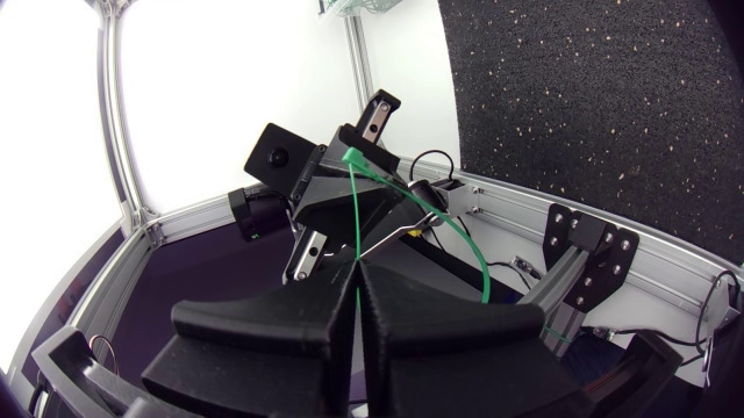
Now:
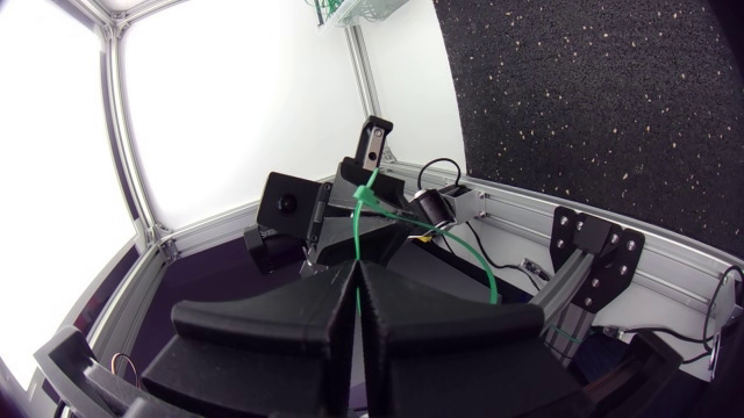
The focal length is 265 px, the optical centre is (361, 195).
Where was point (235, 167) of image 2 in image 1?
[226, 152]
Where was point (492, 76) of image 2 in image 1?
[492, 71]
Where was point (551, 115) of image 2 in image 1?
[550, 113]
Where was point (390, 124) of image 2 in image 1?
[397, 102]
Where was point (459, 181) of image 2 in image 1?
[453, 175]
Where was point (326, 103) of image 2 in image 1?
[321, 93]
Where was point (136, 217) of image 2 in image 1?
[123, 200]
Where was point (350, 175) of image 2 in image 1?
moved
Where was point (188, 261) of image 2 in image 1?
[174, 247]
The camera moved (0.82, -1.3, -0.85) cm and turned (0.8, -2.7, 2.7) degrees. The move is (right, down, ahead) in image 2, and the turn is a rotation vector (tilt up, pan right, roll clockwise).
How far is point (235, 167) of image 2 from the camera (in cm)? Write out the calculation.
In image 1: (226, 152)
Lens distortion: too large to triangulate
Estimated depth: about 68.8 cm
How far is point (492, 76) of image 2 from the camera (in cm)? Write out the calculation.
In image 1: (492, 71)
Lens distortion: too large to triangulate
Estimated depth: about 37.0 cm
